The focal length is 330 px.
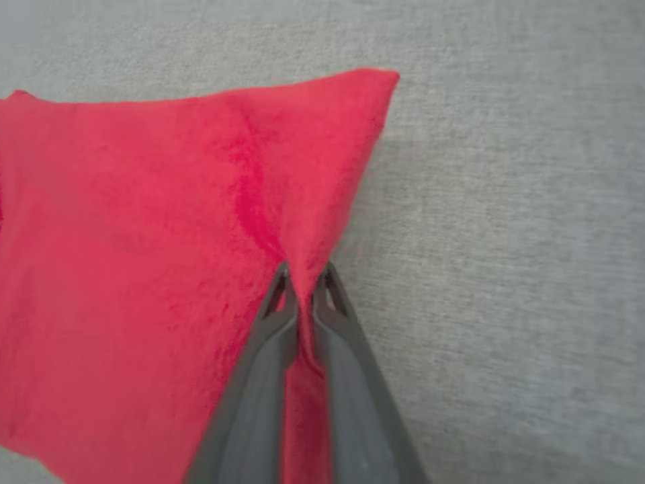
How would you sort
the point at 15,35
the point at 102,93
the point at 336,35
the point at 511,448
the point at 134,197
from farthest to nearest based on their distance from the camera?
the point at 15,35 > the point at 102,93 > the point at 336,35 > the point at 134,197 > the point at 511,448

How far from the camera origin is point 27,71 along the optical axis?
21.0cm

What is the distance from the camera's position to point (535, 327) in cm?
10.3

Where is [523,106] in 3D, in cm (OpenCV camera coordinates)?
(7.3, -4.9, 12.5)

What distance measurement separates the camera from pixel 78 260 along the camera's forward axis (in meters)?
0.14

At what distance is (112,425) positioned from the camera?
110mm

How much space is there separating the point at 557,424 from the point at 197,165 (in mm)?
141

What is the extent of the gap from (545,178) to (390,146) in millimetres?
52

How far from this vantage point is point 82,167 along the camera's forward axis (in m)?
0.13

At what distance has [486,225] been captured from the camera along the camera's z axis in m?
0.11

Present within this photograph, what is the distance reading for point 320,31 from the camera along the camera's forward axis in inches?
6.22

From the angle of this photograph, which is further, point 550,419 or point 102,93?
point 102,93

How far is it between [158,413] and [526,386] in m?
0.12

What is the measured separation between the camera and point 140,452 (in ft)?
0.35

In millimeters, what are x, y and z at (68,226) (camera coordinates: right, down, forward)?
(-115, -7, 139)

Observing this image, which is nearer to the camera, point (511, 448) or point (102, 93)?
point (511, 448)

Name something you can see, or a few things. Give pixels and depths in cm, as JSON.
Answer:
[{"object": "red cloth", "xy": [131, 235], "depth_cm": 13.0}]

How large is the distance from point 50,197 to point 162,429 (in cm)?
11.5
